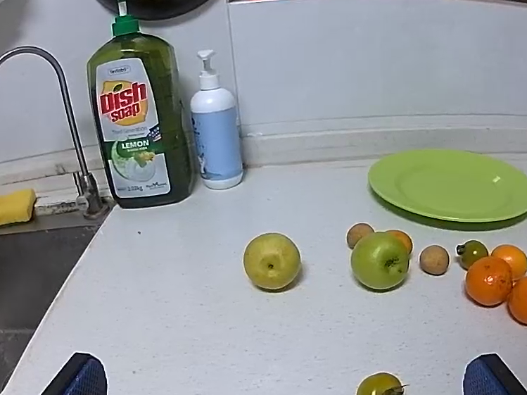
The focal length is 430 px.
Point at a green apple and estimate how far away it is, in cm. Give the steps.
Location: (380, 260)
Opposite edges: (380, 231), (380, 291)
Size in the image = 291 - 231 = 60 px
Real size ≈ 5.2 cm
Distance = focal length * real size / size in the image = 430 * 5.2 / 60 = 37.3 cm
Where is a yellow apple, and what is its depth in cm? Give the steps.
Location: (271, 261)
Opposite edges: (267, 233), (277, 291)
Size in the image = sqrt((277 - 267)^2 + (291 - 233)^2) = 59 px
Real size ≈ 5.1 cm
Distance = focal length * real size / size in the image = 430 * 5.1 / 59 = 37.2 cm
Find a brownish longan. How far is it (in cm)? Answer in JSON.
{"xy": [433, 260], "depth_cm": 38.0}
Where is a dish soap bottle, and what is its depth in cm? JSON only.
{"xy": [139, 122], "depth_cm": 50.3}
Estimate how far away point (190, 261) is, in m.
0.44
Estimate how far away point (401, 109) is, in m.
0.64
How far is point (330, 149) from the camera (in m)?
0.65
